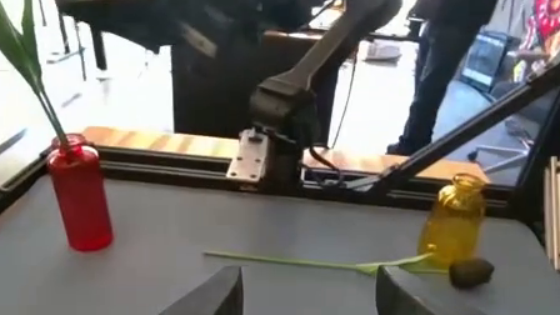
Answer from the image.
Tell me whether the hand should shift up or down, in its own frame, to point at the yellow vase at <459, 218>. Down
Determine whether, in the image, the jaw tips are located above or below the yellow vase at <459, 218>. Below
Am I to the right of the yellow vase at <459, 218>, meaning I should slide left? No
